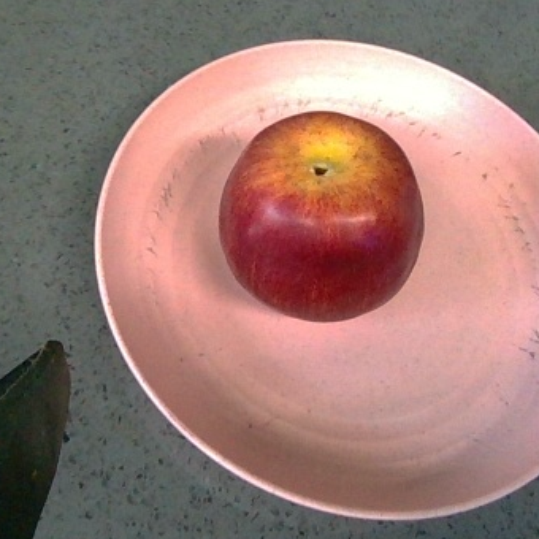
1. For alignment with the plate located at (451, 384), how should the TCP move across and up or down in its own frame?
Right: 2.8 inches / down: 4.4 inches.
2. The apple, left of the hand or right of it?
Right.
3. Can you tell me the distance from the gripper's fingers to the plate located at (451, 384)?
~7.0 inches.
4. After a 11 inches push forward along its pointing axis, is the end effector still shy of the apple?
Nope.
